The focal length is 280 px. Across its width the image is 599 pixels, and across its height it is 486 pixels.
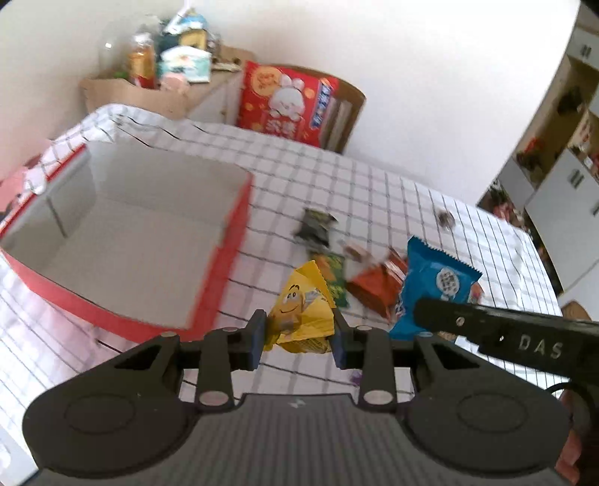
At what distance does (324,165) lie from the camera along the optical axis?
1.825ft

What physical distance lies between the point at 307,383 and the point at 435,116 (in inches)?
46.77

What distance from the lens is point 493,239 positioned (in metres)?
0.543

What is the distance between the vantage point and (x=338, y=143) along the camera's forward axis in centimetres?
111.6

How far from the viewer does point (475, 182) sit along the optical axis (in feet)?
3.963

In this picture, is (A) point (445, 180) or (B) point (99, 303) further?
(A) point (445, 180)

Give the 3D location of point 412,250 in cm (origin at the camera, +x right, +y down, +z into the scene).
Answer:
(8.5, 0.1, 19.4)

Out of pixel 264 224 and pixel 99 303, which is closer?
pixel 99 303

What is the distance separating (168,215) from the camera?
389mm

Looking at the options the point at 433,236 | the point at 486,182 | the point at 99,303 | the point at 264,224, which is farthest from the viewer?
the point at 486,182

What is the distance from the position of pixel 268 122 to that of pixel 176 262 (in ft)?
2.644

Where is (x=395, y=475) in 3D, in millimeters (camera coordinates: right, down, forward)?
(18, 40, 35)

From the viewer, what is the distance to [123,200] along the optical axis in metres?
0.381

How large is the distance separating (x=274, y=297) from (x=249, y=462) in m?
0.310

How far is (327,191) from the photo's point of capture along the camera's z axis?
50.6cm

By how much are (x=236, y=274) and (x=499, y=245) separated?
1.934ft

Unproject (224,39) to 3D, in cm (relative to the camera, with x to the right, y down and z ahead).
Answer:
(-30.0, -86.4, 88.6)

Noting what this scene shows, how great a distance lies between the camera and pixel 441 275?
0.175m

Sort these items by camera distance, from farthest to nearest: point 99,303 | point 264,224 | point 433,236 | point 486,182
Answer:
1. point 486,182
2. point 433,236
3. point 264,224
4. point 99,303

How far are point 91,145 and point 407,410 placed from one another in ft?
1.516

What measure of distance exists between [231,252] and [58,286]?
19.8 centimetres

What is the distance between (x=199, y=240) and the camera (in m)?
0.376

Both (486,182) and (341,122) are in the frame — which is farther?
(486,182)
